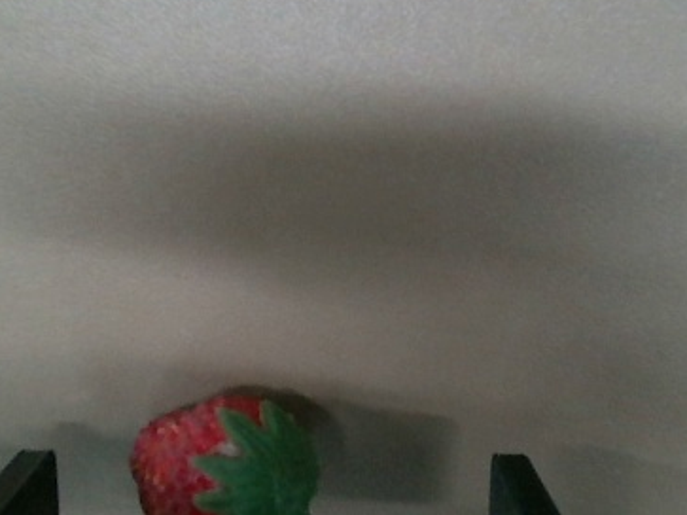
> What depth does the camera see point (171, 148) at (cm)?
13.8 centimeters.
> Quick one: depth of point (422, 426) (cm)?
15.6 centimeters.
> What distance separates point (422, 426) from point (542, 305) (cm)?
3.5 centimeters.
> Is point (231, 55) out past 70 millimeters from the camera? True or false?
True.
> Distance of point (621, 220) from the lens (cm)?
14.3 centimeters.
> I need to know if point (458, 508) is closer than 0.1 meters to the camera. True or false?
False.
